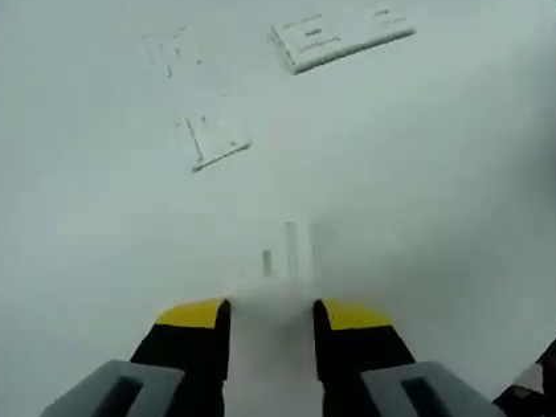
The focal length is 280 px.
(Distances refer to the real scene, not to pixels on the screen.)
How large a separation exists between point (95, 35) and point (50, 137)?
0.097 m

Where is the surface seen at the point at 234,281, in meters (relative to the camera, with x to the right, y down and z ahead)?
(-0.024, 0.042, 0.155)

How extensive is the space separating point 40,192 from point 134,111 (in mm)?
109

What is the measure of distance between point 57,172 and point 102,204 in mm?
57

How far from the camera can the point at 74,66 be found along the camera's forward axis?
0.171 meters

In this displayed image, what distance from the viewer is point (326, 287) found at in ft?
0.503

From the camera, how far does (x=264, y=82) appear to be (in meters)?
0.160

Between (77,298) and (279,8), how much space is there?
0.257 m

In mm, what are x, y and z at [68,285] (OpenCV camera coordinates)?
(-155, 61, 161)

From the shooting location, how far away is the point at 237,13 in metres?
0.164

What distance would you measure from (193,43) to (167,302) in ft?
0.567

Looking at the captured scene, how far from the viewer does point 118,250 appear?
15.9cm

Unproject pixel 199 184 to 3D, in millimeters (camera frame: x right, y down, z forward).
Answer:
(-46, -14, 159)

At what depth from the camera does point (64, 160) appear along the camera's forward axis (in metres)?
0.166

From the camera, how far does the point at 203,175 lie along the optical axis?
0.522 ft

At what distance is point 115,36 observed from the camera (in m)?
0.169

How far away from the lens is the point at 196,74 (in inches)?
6.40

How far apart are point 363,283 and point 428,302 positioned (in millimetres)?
47
